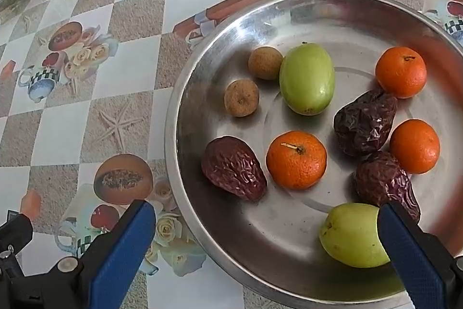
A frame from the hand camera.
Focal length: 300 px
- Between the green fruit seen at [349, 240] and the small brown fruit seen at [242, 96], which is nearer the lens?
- The green fruit
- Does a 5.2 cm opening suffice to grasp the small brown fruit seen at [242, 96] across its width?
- Yep
